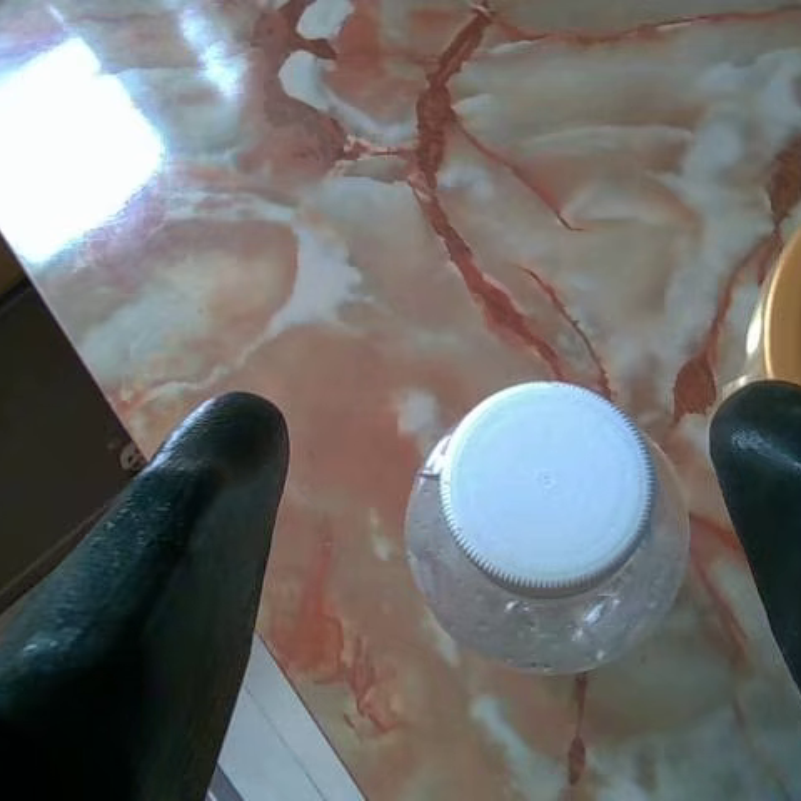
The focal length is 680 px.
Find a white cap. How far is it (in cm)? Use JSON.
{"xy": [548, 471], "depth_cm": 9.2}
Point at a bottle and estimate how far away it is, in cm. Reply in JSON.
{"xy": [548, 516], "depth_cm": 9.0}
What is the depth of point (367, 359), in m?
0.255
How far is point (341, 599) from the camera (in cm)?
22.7
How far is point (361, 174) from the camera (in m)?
0.283
